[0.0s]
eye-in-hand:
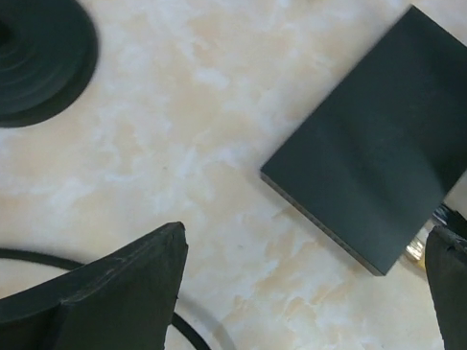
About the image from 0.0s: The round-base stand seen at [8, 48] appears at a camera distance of 297 millimeters.
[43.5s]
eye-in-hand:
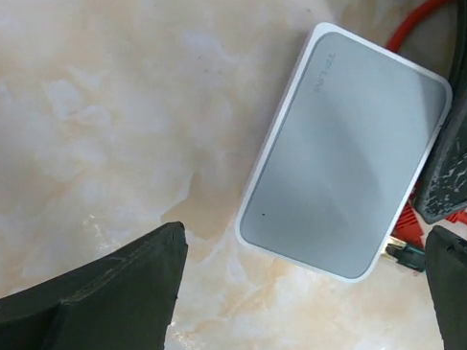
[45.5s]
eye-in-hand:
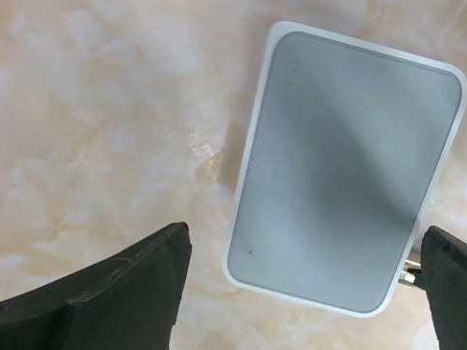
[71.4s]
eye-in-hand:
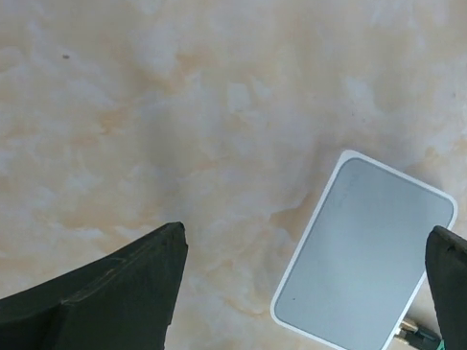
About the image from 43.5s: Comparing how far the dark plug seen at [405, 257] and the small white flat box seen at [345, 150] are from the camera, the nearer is the small white flat box.
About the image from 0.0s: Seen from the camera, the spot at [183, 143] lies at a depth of 290 millimeters.
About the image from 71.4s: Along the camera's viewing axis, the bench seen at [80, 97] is 247 millimeters out.
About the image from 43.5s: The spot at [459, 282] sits 106 millimeters from the camera.
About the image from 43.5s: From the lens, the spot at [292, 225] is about 185 millimeters away.
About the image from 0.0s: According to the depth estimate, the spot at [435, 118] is 252 millimeters from the camera.
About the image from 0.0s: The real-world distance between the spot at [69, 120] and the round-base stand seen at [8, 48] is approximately 58 millimeters.
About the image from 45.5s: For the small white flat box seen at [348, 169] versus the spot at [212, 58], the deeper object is the spot at [212, 58].
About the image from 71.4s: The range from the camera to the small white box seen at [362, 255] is 213 millimeters.
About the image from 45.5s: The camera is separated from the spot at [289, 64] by 137 millimeters.
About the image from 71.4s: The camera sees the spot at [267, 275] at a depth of 244 millimeters.
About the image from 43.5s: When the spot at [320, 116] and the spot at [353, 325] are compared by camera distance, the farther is the spot at [353, 325].
